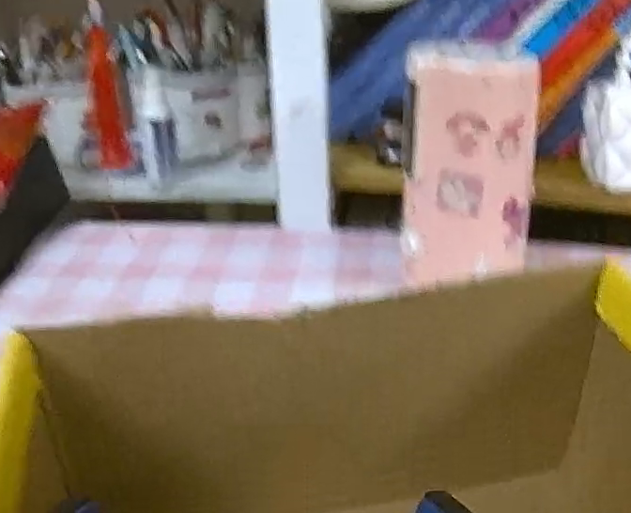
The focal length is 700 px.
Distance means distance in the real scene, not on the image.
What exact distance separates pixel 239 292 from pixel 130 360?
236 mm

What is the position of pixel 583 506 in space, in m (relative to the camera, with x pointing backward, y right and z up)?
(-0.294, 0.127, -0.112)

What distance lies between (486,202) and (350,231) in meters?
0.162

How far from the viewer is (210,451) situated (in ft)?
0.881

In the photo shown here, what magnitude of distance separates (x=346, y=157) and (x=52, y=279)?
0.259m

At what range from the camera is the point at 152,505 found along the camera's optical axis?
0.912 feet

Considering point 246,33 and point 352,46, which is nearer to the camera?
point 352,46

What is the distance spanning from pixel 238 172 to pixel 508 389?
0.432 m

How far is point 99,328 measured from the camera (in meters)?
0.237

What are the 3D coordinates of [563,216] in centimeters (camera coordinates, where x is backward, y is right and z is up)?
(-60.4, 22.3, 3.9)

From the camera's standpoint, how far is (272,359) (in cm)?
25.5

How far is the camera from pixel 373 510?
303 millimetres

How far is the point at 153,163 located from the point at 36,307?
213 millimetres

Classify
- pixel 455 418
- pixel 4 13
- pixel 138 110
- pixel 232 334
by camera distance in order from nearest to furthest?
pixel 232 334
pixel 455 418
pixel 138 110
pixel 4 13

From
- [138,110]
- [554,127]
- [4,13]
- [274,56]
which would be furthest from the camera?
[4,13]

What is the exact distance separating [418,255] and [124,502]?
9.96 inches

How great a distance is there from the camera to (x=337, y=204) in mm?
585

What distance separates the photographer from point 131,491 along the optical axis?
0.272 m

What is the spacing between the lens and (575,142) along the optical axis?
1.875ft

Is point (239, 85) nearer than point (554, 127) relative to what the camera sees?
No

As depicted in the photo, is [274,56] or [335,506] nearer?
[335,506]

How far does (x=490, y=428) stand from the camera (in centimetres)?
29.3

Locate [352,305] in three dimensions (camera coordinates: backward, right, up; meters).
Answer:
(-0.254, 0.013, -0.018)
